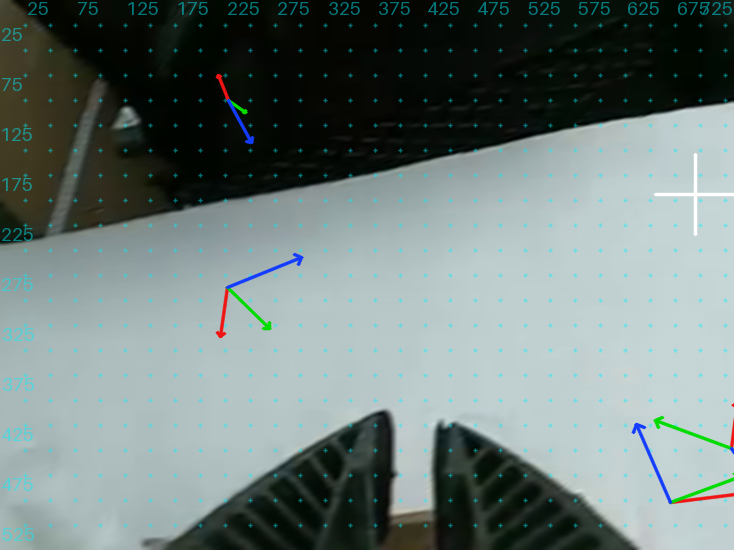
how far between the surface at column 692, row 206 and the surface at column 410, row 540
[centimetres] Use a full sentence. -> The distance of the surface at column 692, row 206 from the surface at column 410, row 540 is about 21.2 cm.
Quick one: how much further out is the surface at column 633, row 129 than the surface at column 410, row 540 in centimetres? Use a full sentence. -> Behind the surface at column 410, row 540, at a greater camera distance, sits the surface at column 633, row 129, by 14.9 cm.
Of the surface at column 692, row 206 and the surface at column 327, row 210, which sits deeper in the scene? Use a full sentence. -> Measured from the camera, the farther of the surface at column 692, row 206 and the surface at column 327, row 210 is the surface at column 327, row 210.
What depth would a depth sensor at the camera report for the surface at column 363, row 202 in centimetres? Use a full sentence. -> The surface at column 363, row 202 sits 48.3 cm from the camera.
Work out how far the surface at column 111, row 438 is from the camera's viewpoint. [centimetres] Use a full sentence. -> Measured from the camera, the surface at column 111, row 438 is 42.6 cm away.
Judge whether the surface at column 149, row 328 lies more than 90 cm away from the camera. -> no
